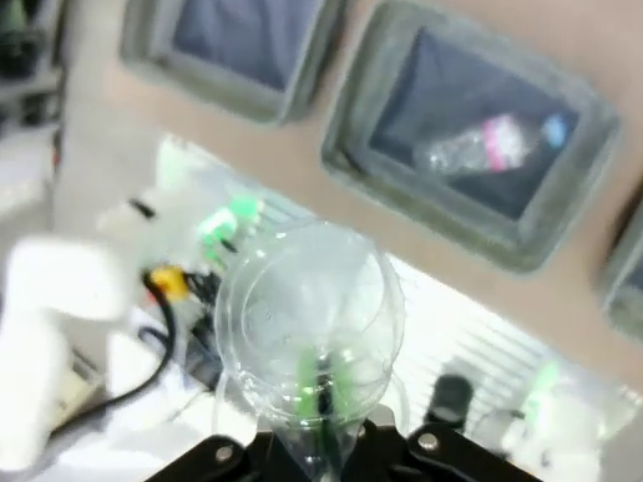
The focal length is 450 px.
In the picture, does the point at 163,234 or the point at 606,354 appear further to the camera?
the point at 163,234

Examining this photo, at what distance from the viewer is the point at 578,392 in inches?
27.47

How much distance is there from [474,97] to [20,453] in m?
0.73

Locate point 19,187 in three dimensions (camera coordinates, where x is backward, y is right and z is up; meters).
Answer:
(-2.171, -1.691, 0.322)

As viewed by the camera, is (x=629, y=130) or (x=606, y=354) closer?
(x=629, y=130)

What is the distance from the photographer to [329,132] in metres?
0.50

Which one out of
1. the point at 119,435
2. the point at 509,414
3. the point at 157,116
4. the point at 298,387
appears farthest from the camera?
the point at 119,435

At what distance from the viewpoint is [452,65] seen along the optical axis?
479mm

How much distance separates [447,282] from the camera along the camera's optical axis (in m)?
0.59

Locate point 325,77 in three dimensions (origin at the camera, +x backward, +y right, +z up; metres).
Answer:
(-0.550, 0.006, 0.204)

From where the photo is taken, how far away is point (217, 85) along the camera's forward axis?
60.6 centimetres

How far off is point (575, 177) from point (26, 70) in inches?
91.46

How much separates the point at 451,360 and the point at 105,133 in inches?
76.40

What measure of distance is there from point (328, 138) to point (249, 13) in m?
0.22

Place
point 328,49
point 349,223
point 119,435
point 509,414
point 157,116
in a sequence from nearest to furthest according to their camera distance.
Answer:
point 328,49 → point 349,223 → point 157,116 → point 509,414 → point 119,435

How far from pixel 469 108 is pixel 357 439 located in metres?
0.47

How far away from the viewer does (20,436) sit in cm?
47.1

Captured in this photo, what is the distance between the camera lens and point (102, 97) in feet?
6.42

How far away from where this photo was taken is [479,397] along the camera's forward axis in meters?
0.81

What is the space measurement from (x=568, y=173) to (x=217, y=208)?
602mm

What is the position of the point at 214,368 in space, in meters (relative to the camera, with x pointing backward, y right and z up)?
(-1.031, -0.251, -0.298)

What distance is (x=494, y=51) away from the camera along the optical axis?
0.45 m

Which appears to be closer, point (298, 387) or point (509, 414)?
point (298, 387)
